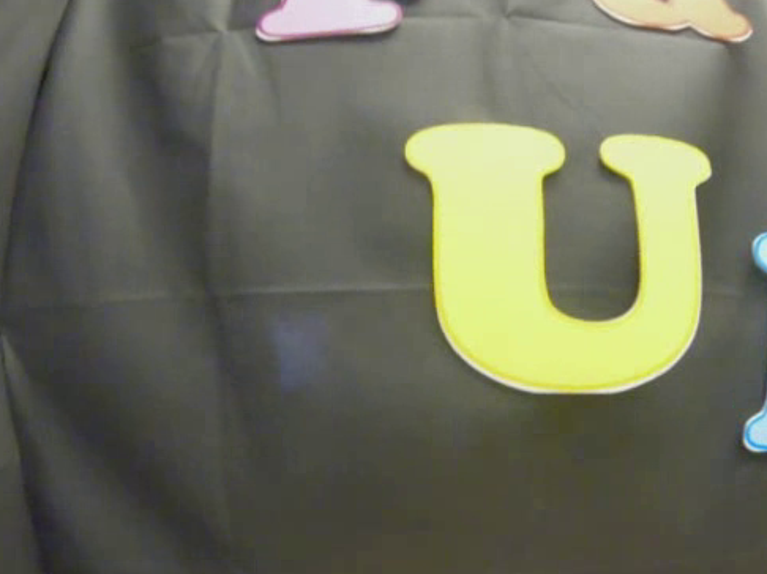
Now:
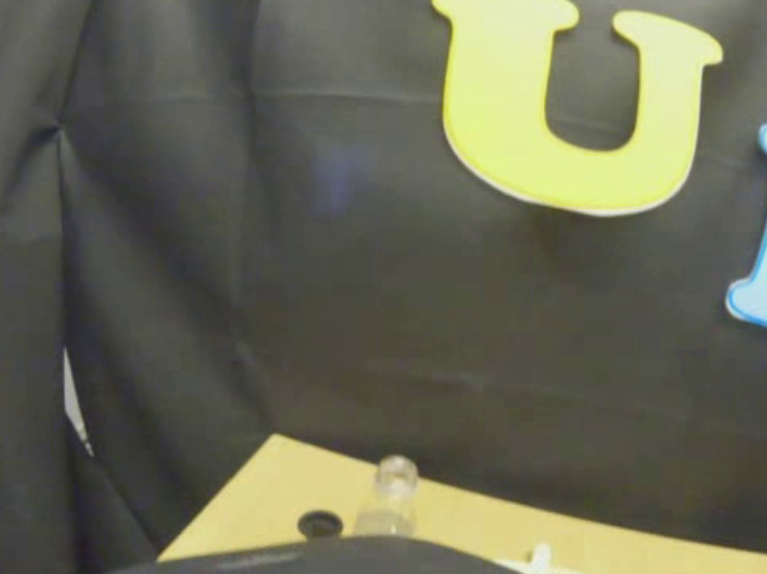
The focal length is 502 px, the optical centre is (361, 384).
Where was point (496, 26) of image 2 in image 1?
[480, 180]
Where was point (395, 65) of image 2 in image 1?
[373, 244]
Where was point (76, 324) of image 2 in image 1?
[52, 554]
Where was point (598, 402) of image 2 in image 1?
[634, 572]
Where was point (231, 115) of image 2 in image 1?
[192, 320]
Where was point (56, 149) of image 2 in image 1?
[0, 359]
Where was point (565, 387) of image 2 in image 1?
[600, 566]
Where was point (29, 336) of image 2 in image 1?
[3, 571]
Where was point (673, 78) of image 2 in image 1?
[668, 211]
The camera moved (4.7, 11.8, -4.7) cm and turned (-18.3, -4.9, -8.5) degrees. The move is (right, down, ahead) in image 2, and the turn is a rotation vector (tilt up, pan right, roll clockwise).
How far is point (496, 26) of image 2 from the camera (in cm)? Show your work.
Match in image 1: (480, 180)
Lens distortion: too large to triangulate
Depth ≈ 42.6 cm
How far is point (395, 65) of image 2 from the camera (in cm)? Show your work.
Match in image 1: (373, 244)
Lens distortion: too large to triangulate
Depth ≈ 47.9 cm
